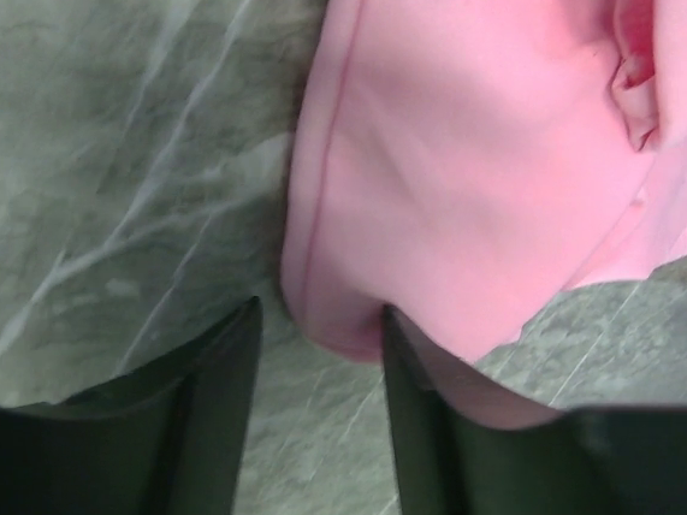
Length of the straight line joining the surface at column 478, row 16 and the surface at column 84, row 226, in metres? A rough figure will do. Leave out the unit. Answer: 0.11
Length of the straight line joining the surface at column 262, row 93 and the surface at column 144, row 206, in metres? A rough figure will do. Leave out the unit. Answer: 0.04
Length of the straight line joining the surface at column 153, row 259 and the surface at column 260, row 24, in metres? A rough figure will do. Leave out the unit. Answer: 0.07
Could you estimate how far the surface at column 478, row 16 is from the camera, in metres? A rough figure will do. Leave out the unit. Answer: 0.12
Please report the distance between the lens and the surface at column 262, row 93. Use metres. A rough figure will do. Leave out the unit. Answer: 0.13
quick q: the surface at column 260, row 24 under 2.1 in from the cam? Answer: no
